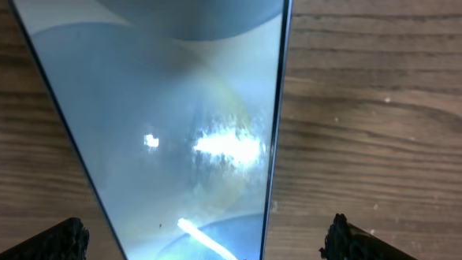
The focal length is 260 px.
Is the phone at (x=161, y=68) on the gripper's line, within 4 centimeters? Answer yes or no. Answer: no
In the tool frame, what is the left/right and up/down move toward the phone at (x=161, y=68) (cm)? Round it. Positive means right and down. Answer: [-1, -6]
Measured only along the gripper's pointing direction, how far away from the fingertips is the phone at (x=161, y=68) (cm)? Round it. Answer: 1
